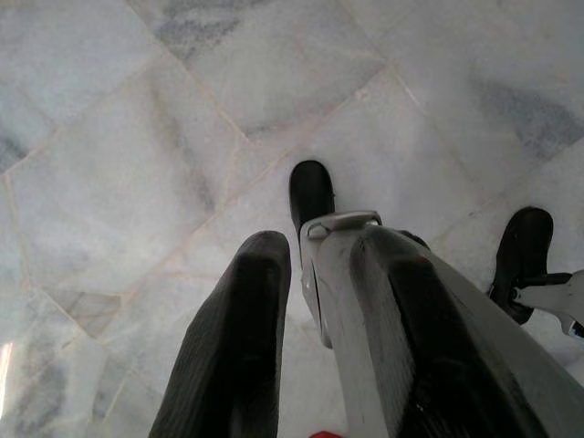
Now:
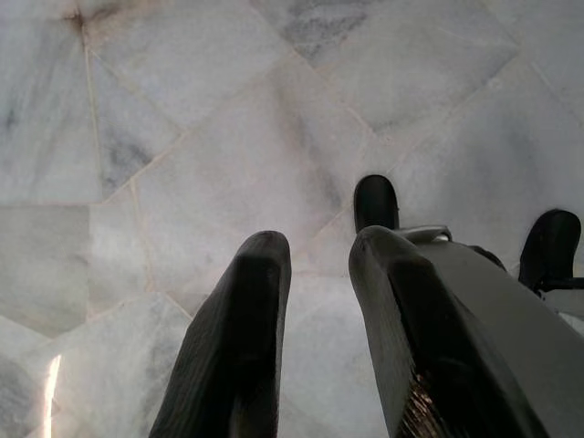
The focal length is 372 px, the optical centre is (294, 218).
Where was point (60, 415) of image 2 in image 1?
out of view
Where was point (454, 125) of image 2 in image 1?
[324, 133]
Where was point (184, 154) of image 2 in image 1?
[60, 150]
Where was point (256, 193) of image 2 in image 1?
[132, 193]
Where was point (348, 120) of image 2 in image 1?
[221, 124]
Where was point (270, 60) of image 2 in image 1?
[145, 60]
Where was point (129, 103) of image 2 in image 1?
[2, 95]
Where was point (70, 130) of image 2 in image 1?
out of view
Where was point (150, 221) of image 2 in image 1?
[25, 216]
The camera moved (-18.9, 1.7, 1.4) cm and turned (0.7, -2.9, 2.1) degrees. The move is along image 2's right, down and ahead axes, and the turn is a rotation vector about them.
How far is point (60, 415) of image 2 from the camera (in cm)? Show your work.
Same point in image 1: out of view, so can't triangulate
Depth ≈ 75.2 cm
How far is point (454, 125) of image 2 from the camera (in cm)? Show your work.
Same point in image 1: (324, 133)
Lens distortion: small
With the camera's turn undone = (324, 133) rotated by (-0.7, 2.9, -2.1) degrees = (340, 136)
Disparity in x = 340 − 454 = -114 px
Pixels from centre = 340 − 294 = 46 px
Depth = (focal length × move right − pixels from centre × move ahead) ÷ disparity = (372 × (-18.9) − 46 × 1.4) ÷ (-114) = (-7030.8 − 64.4) ÷ (-114) = -7095.2 ÷ (-114) = 62.2 cm
